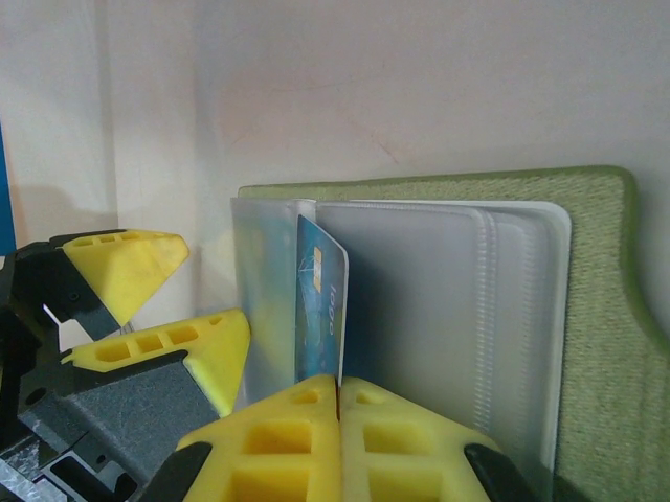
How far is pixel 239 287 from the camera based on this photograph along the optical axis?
0.203 meters

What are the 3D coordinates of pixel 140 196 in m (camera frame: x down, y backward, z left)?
(-0.058, -0.430, 0.202)

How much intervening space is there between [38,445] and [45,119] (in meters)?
0.574

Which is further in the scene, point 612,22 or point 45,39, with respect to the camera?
point 45,39

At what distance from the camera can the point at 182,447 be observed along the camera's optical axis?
0.209ft

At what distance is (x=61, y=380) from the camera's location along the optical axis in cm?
12.5

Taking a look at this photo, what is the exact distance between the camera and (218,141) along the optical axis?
215 millimetres

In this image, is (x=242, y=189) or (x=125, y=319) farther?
(x=125, y=319)

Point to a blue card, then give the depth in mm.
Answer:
[319,303], 113 mm

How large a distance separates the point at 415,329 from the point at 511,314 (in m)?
0.026

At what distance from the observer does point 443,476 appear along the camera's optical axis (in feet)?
0.192

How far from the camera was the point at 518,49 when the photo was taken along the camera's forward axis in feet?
0.248

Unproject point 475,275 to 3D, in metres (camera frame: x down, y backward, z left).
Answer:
(0.005, -0.086, -0.030)

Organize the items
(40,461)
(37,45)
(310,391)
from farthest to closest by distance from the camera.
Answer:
(37,45)
(40,461)
(310,391)

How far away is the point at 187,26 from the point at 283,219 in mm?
173

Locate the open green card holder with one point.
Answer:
(597,314)

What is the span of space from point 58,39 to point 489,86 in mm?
669

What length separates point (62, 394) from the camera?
0.392 ft

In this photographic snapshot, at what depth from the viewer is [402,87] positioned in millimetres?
101
